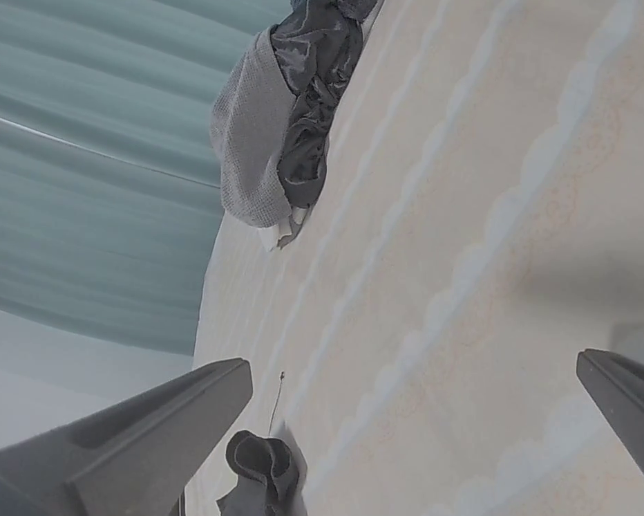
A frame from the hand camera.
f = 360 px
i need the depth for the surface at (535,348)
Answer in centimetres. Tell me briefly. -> The surface at (535,348) sits about 11.1 cm away.
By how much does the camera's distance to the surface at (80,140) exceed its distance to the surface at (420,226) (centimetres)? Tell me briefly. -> The gap is 137.9 cm.
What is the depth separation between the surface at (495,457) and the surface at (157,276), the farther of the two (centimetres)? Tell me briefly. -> Roughly 213.7 cm.
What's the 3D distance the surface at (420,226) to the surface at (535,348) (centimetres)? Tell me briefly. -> I'd say 9.5 cm.
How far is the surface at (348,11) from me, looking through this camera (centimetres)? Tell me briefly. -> 33.2 cm, roughly.
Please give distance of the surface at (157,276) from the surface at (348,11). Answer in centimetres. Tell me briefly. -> Just about 223.1 cm.
